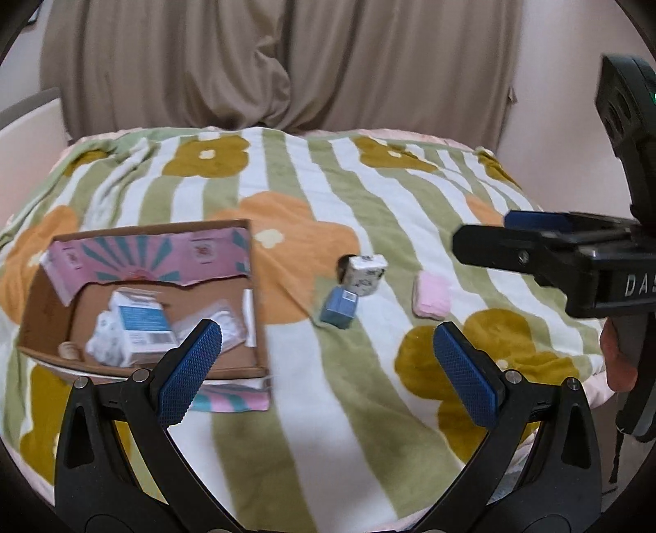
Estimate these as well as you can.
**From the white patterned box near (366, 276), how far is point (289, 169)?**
39.0 cm

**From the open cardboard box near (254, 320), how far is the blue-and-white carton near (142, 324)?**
14.3 cm

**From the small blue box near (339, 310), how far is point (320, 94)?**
80.5 cm

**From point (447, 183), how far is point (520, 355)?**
41.0 cm

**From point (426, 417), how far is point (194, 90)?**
107.1 cm

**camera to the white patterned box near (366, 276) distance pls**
32.0 cm

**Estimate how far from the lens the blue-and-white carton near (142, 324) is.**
21.2 cm

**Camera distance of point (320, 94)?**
78.1 cm

